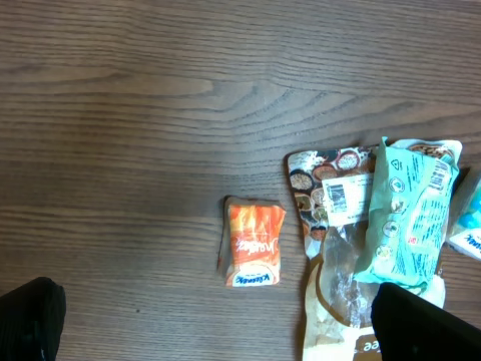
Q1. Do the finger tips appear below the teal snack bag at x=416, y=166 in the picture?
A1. Yes.

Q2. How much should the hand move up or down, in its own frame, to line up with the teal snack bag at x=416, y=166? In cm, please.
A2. Move the gripper 3.3 cm down.

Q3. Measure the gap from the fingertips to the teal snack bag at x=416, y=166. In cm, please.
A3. 23.9 cm away.

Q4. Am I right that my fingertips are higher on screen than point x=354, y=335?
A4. Yes.

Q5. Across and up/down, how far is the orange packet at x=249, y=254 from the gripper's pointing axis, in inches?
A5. The gripper should go 1.1 in right and 4.1 in down.

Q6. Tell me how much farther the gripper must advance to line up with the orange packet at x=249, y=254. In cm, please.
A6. 14.9 cm more.

